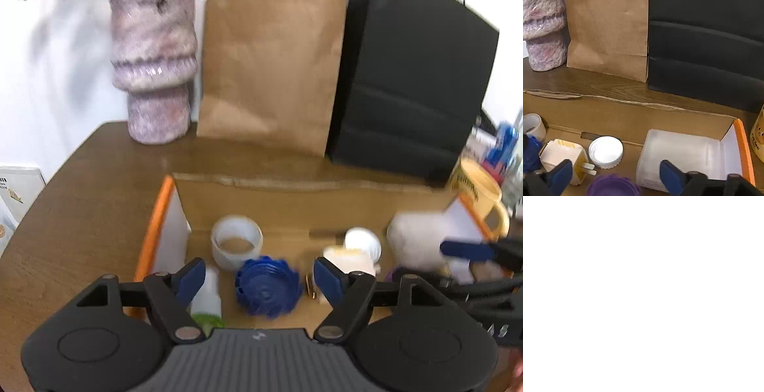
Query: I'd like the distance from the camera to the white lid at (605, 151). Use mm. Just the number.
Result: 211
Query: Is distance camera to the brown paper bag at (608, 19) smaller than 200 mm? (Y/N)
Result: N.
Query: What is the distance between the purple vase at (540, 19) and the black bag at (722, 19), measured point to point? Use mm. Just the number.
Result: 357
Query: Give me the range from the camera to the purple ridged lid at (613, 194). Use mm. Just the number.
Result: 165
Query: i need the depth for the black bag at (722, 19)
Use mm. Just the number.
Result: 252
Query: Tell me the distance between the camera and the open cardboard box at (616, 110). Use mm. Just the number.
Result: 217
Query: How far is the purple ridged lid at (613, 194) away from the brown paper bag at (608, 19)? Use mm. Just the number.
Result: 307
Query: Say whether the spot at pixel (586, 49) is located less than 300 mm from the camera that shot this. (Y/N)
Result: N.
